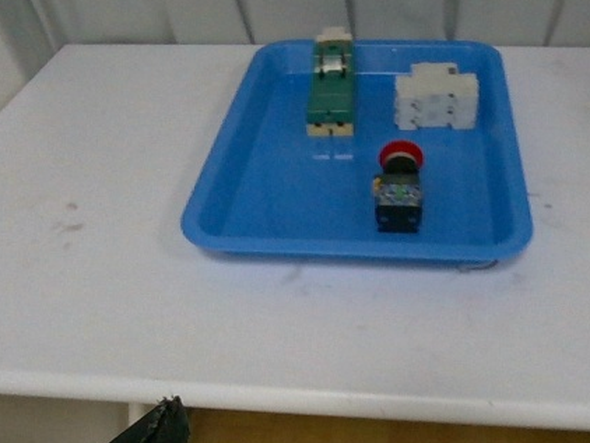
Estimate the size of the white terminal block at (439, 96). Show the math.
True span: about 7.6 cm
Opposite edges: (396, 96), (477, 96)
Span in the image = 477 - 396 = 81 px
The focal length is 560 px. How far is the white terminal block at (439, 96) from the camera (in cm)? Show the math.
Distance from the camera = focal length * true span / span in the image = 560 * 7.6 / 81 = 52.5 cm
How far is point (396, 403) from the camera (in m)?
0.357
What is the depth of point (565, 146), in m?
0.528
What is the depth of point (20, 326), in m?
0.414
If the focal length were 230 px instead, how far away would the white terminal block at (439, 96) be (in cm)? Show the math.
Distance from the camera = focal length * true span / span in the image = 230 * 7.6 / 81 = 21.6 cm
